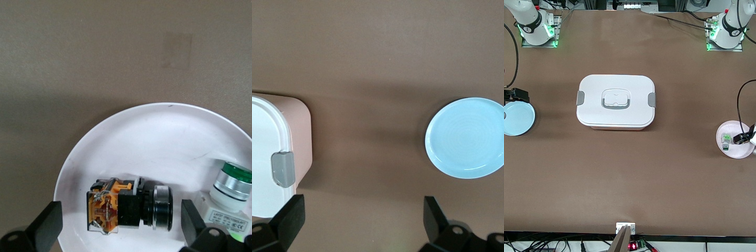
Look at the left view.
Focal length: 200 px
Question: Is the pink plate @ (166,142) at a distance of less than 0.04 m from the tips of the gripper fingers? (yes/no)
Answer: No

